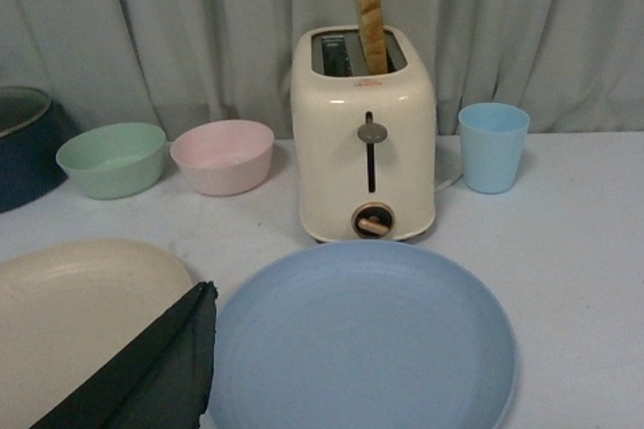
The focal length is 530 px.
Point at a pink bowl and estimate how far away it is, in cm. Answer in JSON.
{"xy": [237, 145], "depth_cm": 66.6}
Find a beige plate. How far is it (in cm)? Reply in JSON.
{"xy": [38, 322], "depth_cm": 43.9}
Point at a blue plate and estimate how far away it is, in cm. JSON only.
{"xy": [366, 353], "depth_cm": 40.3}
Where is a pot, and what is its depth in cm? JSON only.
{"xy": [2, 138], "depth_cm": 55.5}
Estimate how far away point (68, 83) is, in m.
0.649
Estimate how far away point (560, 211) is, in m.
0.563
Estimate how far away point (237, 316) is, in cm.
42.3
